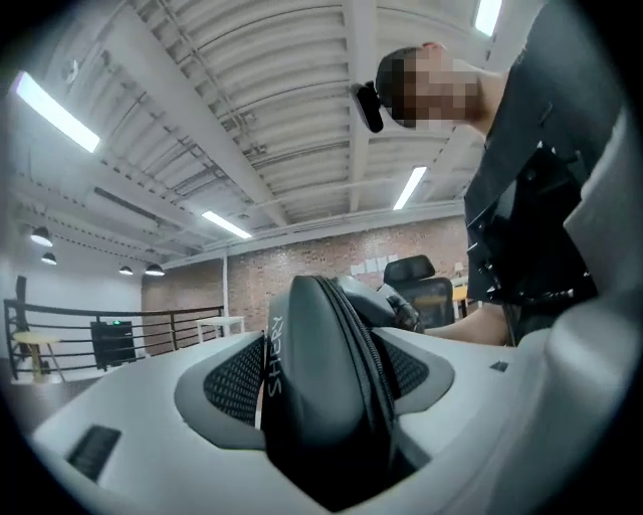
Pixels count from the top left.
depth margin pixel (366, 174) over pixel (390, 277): 154 centimeters
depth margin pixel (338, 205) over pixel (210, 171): 171 centimeters
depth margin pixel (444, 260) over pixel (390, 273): 217 centimeters
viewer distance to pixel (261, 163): 201 centimeters
